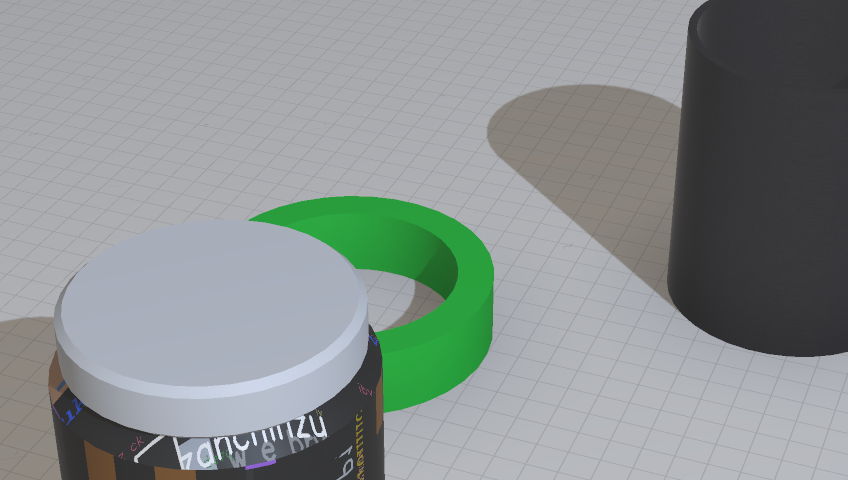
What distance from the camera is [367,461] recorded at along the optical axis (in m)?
0.442

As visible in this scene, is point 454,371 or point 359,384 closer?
point 359,384

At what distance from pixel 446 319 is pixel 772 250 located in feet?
0.363

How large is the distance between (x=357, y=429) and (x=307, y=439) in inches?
0.66

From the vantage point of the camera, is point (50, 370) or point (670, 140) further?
point (670, 140)

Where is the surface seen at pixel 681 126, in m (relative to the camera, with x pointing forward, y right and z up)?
(0.614, 0.088, 0.039)

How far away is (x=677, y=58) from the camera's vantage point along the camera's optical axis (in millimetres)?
807

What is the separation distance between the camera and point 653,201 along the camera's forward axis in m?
0.701

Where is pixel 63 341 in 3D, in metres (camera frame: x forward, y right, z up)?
(0.423, -0.085, -0.024)

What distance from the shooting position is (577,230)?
68.3 cm

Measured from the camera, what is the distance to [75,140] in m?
0.744

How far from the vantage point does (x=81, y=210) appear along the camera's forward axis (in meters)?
0.697

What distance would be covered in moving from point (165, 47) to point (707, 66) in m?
0.318

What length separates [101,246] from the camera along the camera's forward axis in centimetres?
67.5

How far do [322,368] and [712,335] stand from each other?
24.2cm

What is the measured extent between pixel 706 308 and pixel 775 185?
6.0cm

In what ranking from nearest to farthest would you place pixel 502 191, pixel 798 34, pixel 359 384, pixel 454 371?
pixel 359 384 < pixel 454 371 < pixel 798 34 < pixel 502 191

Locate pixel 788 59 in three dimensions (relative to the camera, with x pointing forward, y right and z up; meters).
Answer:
(0.643, 0.131, 0.065)

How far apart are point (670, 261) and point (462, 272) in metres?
0.080

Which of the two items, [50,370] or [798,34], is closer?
[50,370]

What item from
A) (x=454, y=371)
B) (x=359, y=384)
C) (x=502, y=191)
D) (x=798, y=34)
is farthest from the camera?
(x=502, y=191)

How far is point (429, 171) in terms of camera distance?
722 millimetres

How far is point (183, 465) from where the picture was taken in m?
0.412
